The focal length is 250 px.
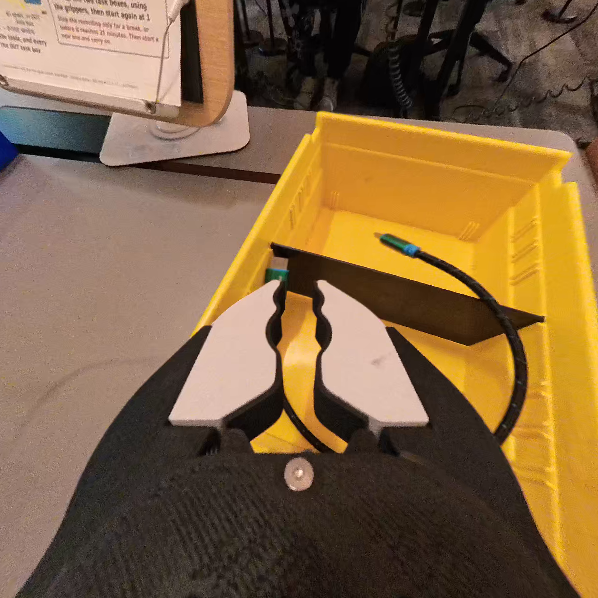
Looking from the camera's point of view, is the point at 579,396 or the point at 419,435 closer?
the point at 419,435

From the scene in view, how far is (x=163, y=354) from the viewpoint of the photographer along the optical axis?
246mm

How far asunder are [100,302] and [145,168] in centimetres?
22.1

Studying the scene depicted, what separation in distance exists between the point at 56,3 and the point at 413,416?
0.430 m

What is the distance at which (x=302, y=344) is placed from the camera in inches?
9.63

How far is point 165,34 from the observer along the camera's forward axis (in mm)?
215

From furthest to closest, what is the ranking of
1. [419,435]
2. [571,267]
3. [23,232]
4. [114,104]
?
[23,232]
[114,104]
[571,267]
[419,435]

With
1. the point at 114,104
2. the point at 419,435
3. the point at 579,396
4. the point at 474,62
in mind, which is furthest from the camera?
the point at 474,62

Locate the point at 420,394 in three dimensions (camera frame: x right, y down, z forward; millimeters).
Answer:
(34, 27, 70)

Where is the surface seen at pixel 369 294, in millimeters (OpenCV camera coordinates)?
(61, -4, 217)

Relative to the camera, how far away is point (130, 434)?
60 millimetres

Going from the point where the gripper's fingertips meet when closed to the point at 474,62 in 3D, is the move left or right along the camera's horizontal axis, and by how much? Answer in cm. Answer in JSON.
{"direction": "right", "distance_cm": 125.0}

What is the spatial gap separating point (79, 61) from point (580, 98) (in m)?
2.586

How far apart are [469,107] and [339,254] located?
1985 millimetres

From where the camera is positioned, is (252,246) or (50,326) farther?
(50,326)

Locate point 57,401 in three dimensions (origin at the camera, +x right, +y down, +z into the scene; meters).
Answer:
(-0.221, 0.094, 0.229)

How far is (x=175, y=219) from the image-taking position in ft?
1.060

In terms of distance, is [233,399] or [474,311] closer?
[233,399]

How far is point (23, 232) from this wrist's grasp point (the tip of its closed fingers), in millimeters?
403

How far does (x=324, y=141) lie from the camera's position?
0.251 metres

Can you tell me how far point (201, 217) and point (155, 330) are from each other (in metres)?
0.154

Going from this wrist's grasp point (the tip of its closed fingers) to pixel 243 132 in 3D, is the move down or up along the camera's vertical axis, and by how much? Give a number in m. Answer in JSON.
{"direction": "up", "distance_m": 0.253}

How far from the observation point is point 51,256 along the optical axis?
303 mm

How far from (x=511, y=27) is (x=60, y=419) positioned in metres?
3.460

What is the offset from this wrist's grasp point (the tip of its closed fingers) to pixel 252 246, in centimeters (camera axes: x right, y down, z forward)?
(-3.2, -2.9, 3.0)

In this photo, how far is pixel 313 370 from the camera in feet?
0.764

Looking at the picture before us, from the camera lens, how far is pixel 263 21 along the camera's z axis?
2135 millimetres
